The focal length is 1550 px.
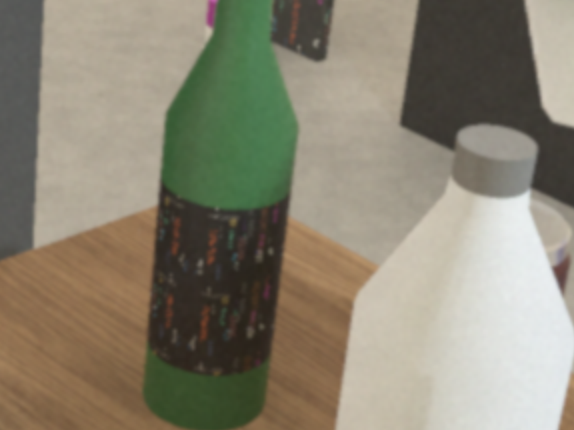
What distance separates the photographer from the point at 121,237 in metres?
1.120

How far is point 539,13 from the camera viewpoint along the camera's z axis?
0.317 meters

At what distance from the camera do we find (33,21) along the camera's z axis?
133.8 centimetres

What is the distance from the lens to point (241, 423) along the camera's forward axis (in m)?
0.931

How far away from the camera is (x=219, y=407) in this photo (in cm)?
91.7
